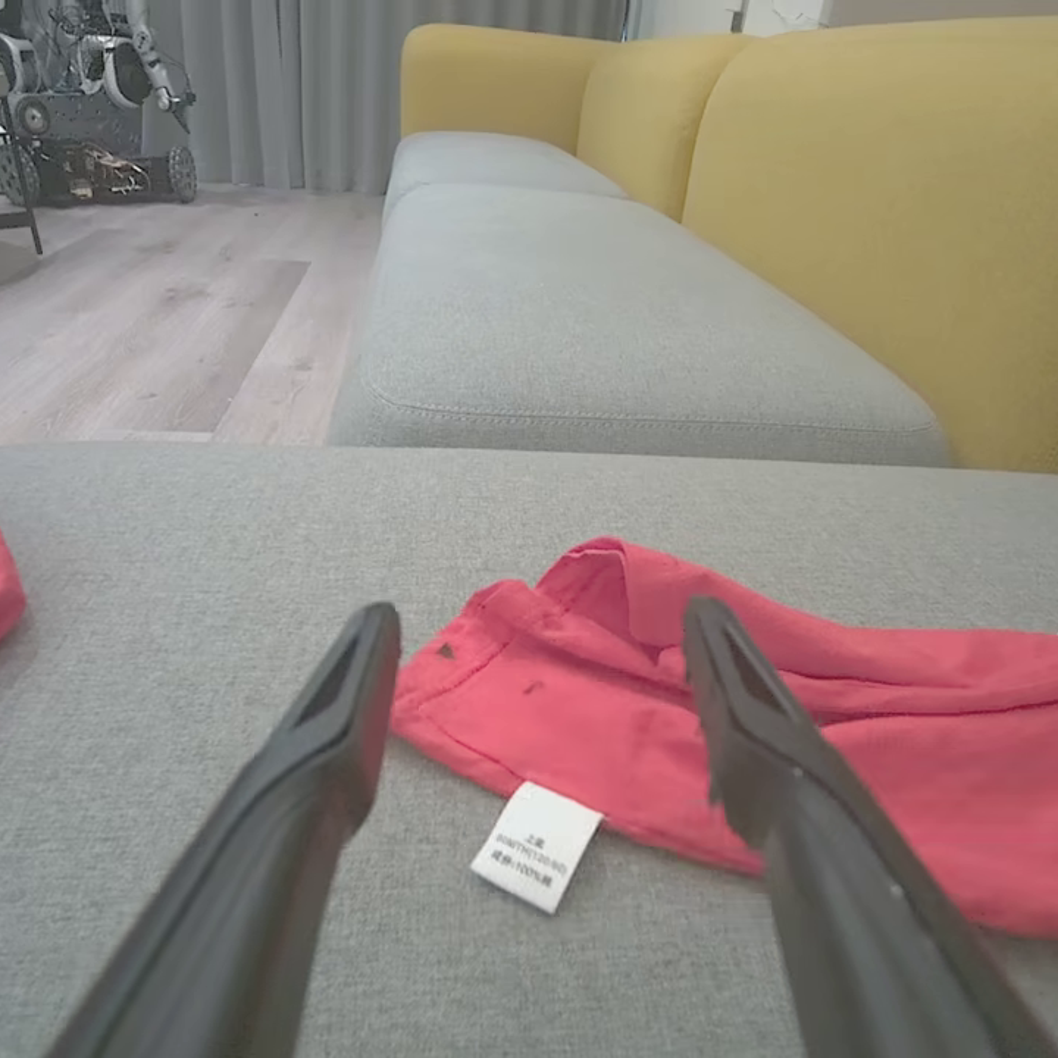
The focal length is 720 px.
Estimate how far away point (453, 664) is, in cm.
24.6
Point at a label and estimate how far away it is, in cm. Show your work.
Pixel: (526, 861)
Edges: (510, 892), (559, 795)
Apparent span = sqrt((559 - 510)^2 + (892 - 795)^2) = 109 px
Actual span: about 2.9 cm
Depth = focal length * actual span / apparent span = 720 * 2.9 / 109 = 19.2 cm
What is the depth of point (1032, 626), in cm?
30.4
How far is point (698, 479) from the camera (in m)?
0.412
